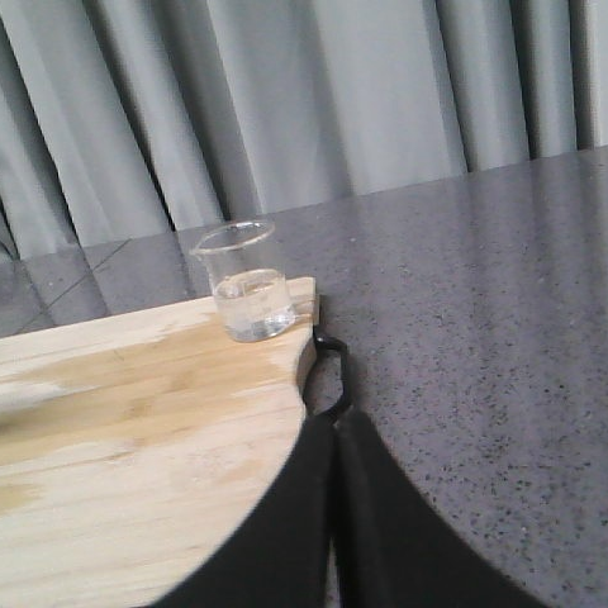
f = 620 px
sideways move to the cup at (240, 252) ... Left by 55 millimetres
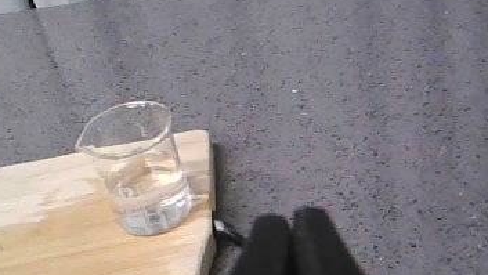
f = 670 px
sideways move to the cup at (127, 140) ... Left by 90 millimetres
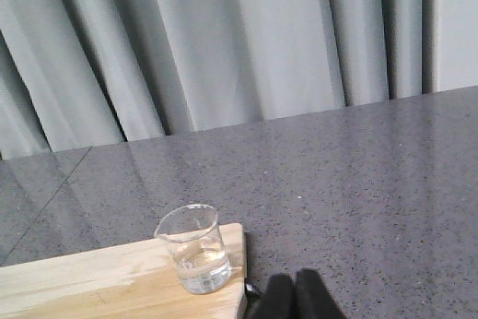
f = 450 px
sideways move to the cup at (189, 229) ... Left by 87 millimetres
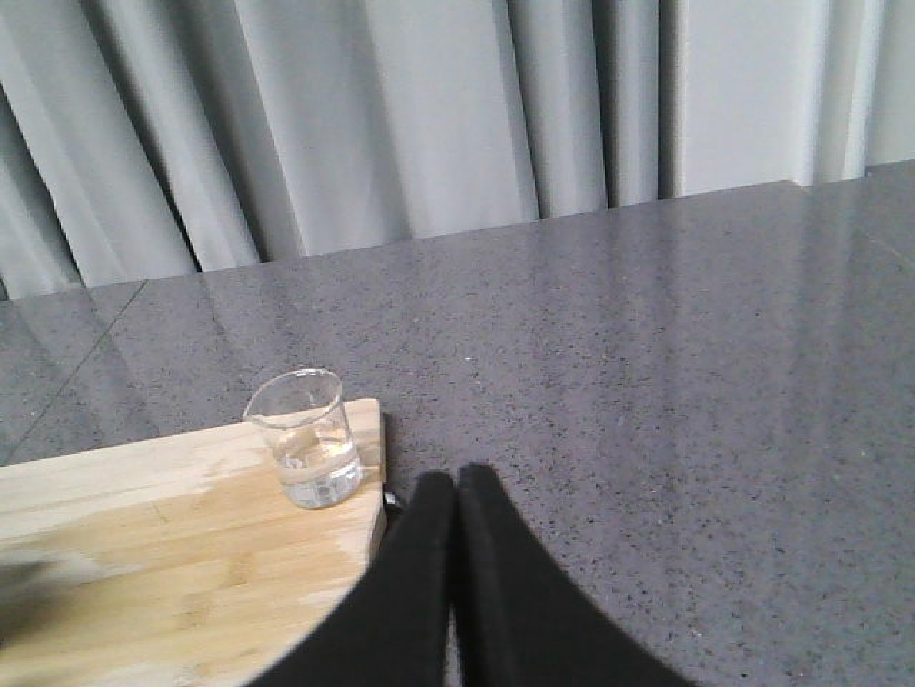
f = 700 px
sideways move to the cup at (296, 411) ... Left by 86 millimetres
